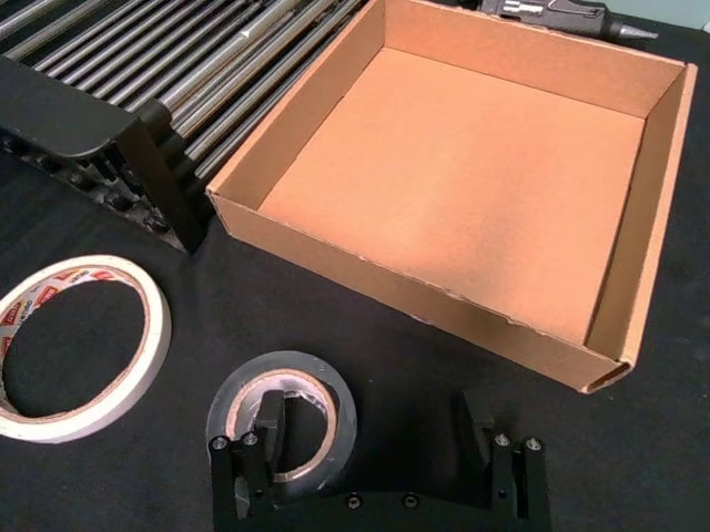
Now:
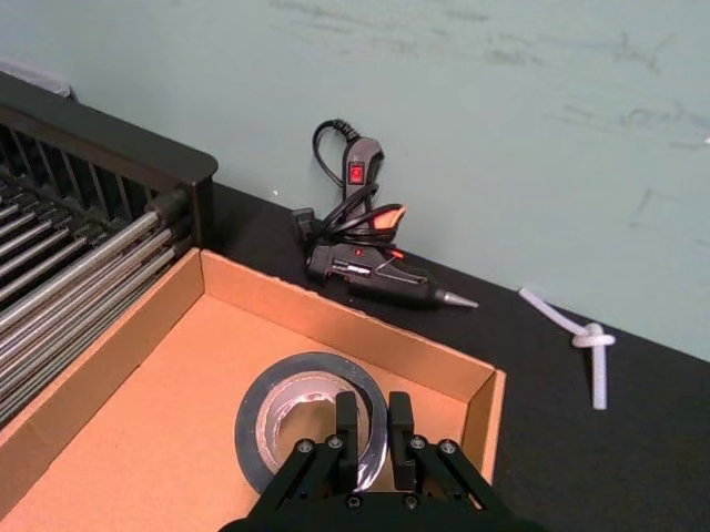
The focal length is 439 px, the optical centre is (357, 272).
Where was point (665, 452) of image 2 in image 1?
out of view
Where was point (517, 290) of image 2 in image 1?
[701, 28]
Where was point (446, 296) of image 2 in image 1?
[622, 29]
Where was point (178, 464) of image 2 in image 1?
[392, 157]
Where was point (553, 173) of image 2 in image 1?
out of view
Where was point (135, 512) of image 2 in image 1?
[368, 184]
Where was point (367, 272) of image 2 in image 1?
[540, 9]
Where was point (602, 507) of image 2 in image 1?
out of view
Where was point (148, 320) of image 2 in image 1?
[351, 51]
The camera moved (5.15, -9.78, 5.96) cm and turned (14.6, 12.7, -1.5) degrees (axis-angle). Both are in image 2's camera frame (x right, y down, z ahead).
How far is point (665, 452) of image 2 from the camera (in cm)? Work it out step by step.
Same point in image 1: out of view, so can't triangulate
Depth ≈ 26.6 cm
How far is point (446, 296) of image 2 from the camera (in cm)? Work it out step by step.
Same point in image 1: (622, 29)
Lens distortion: small
With the camera's turn undone = (622, 29) rotated by (-14.6, -12.7, 1.5) degrees = (490, 179)
Parallax in y = 179 - 296 = -117 px
Pixels from centre = 179 - 272 = -93 px
Depth = (focal length · move down - pixels from centre · move ahead) / parallax = (439 · (-9.78) - (-93) · 5.96) / (-117) = (-4293.42 - (-554.28)) / (-117) = -3739.14 / (-117) = 32.0 cm
